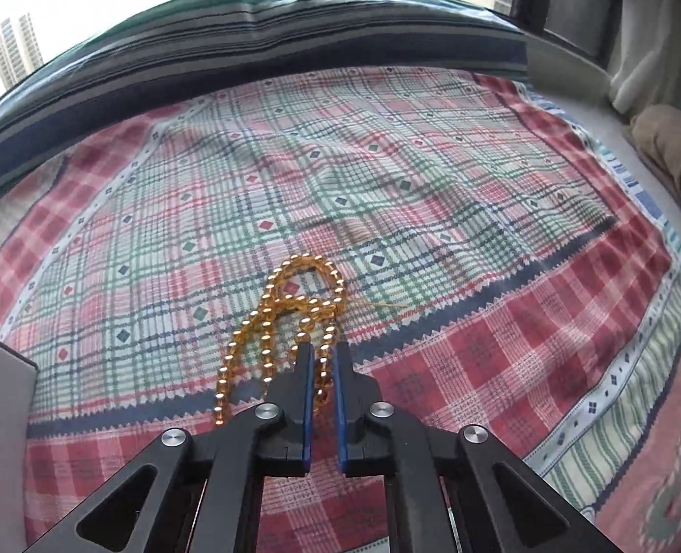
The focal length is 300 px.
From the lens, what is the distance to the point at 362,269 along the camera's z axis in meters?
0.18

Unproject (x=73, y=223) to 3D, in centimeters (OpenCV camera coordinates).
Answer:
(-23.7, -4.7, 19.0)

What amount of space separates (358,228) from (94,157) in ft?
0.98

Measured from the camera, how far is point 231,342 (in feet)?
0.48

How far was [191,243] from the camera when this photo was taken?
0.18 m

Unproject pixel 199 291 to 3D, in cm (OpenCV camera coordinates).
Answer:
(-8.2, 0.9, 16.4)

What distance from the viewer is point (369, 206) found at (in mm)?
205

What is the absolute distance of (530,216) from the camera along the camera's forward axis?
210 mm

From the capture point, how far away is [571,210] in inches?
8.80

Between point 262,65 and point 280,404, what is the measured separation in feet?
1.22

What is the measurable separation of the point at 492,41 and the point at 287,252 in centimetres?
54.0

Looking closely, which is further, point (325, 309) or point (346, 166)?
point (346, 166)

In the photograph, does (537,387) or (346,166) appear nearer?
(537,387)

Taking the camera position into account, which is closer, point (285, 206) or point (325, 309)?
point (325, 309)

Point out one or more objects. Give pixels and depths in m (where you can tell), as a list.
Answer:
- gold bead necklace (282, 311)
- plaid quilt (470, 223): 0.198 m

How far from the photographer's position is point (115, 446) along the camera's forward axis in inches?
4.24

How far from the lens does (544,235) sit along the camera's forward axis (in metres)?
0.20

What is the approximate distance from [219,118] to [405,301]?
0.25 m
